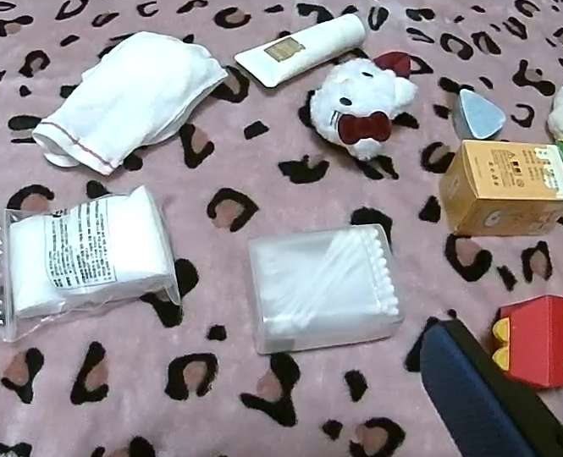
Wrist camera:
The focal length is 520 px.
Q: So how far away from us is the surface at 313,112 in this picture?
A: approx. 33.7 centimeters
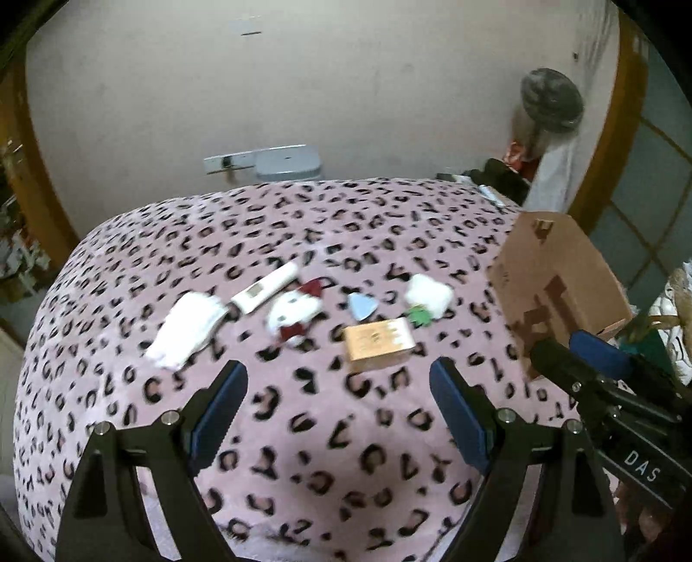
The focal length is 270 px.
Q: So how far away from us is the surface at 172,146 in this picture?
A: approx. 97.3 centimeters
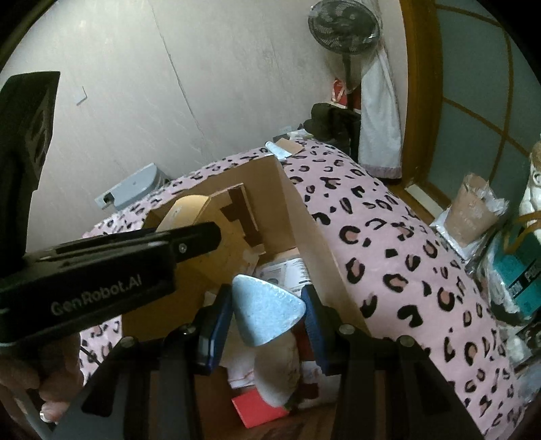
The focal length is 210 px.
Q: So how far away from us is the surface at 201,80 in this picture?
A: approx. 81.8 centimeters
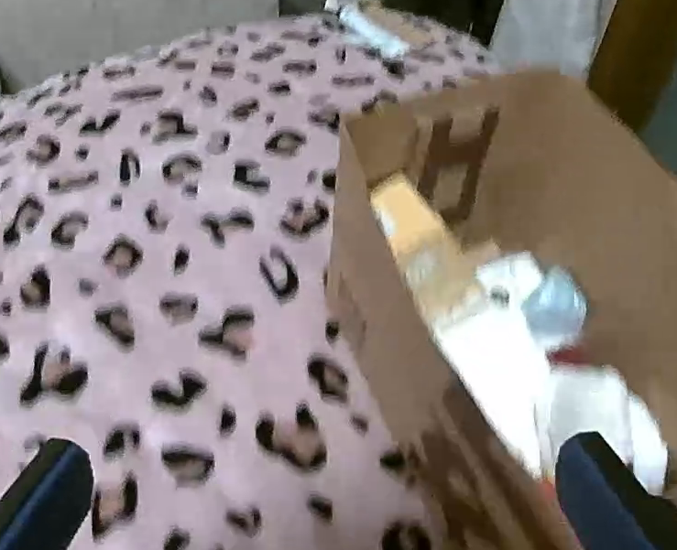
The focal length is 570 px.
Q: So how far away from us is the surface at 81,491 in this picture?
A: approx. 9.7 centimeters
